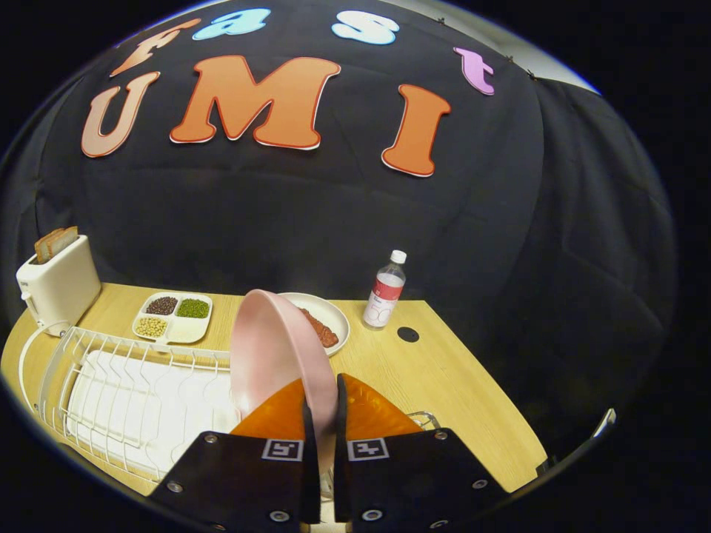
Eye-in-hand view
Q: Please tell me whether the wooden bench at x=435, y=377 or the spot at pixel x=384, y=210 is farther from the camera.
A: The spot at pixel x=384, y=210.
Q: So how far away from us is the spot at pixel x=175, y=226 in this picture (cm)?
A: 45.2 centimetres.
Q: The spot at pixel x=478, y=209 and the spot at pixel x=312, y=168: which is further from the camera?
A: The spot at pixel x=478, y=209.
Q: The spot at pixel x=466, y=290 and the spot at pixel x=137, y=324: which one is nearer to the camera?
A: The spot at pixel x=137, y=324.
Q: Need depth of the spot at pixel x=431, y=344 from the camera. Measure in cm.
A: 48.1 centimetres.
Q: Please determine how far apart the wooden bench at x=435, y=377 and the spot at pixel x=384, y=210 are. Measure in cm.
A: 44.5 centimetres.
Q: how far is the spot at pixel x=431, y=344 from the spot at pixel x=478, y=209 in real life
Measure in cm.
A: 47.2 centimetres.
